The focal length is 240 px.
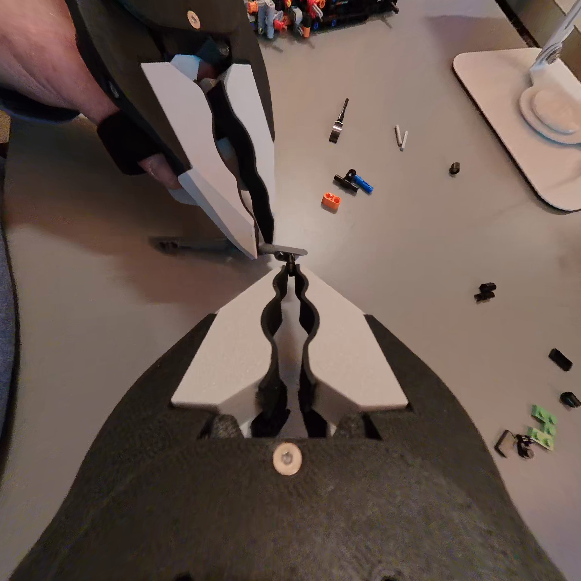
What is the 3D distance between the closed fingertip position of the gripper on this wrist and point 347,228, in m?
0.080

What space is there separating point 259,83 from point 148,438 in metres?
0.180

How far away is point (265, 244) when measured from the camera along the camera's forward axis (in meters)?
0.164

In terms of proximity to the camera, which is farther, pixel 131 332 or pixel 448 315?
pixel 448 315

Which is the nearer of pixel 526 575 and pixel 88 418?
pixel 526 575

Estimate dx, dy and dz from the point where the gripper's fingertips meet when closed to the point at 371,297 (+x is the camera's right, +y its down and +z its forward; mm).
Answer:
(62, 20, 37)

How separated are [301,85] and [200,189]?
0.688ft

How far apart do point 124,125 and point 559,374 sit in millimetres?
330

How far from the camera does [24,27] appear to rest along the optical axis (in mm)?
104

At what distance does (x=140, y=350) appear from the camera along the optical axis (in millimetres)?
157

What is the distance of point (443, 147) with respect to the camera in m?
0.248

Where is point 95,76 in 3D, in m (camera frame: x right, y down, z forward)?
(-0.077, -0.085, 0.097)

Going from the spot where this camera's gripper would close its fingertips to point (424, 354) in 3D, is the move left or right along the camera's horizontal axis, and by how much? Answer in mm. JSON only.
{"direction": "right", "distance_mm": 99}

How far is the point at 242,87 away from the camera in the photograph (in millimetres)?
136

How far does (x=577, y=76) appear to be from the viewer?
0.318 meters

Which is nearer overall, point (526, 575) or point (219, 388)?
point (526, 575)

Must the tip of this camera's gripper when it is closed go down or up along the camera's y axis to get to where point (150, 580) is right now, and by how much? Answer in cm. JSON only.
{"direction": "down", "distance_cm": 5.8}

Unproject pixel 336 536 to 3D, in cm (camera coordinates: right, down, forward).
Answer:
(0.8, 4.0, 4.0)

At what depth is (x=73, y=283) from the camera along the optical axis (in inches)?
6.46

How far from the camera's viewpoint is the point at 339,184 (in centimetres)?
21.8

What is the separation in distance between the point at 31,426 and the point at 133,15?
20.7 cm

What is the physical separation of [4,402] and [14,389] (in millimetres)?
11

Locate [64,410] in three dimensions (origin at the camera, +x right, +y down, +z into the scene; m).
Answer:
(-0.132, 0.070, 0.142)

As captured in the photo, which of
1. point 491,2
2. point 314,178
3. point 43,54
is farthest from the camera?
point 491,2

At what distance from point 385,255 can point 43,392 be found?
0.816ft

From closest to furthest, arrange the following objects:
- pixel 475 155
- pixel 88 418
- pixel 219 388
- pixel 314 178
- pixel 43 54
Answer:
pixel 219 388 < pixel 43 54 < pixel 88 418 < pixel 314 178 < pixel 475 155

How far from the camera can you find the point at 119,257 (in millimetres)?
174
